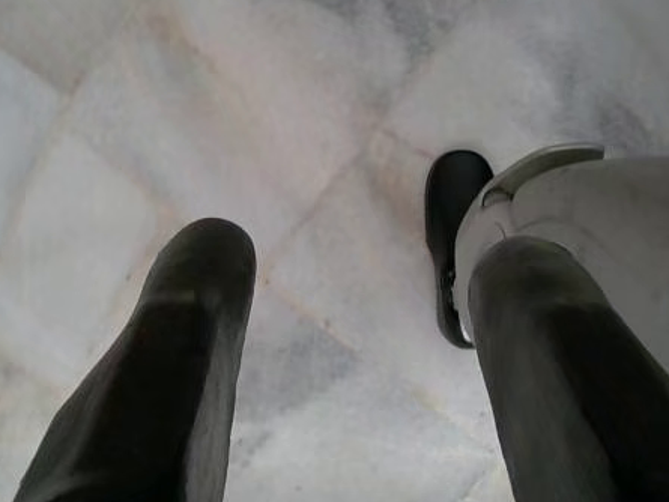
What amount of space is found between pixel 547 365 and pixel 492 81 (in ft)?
1.86

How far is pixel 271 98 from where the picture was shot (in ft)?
2.01

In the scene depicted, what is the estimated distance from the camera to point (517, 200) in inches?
12.85

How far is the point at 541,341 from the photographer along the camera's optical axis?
75mm

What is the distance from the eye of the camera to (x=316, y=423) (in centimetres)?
65.5

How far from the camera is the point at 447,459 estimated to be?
2.120 ft

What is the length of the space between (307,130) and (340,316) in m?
0.19

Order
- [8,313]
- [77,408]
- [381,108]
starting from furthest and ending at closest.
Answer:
[8,313], [381,108], [77,408]

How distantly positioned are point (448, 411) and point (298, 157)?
1.001ft

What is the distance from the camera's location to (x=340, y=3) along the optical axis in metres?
0.59

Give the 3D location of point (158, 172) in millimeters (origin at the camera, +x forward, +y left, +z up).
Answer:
(632, 185, 83)

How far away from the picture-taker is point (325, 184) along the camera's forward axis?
2.034 feet

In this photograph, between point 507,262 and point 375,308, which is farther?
point 375,308

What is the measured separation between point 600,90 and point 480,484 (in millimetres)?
417

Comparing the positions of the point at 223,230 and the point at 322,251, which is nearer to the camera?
the point at 223,230

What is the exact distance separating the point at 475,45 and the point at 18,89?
0.47 m

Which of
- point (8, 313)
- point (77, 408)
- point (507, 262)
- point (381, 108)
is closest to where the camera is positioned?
point (77, 408)

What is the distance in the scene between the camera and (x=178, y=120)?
623mm

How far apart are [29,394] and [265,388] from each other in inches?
10.85

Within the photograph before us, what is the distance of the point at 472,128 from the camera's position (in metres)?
0.60

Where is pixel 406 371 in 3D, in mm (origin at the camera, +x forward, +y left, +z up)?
(637, -74, -125)

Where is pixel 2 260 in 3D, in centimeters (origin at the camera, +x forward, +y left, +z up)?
(66.3, 36.8, -1.1)
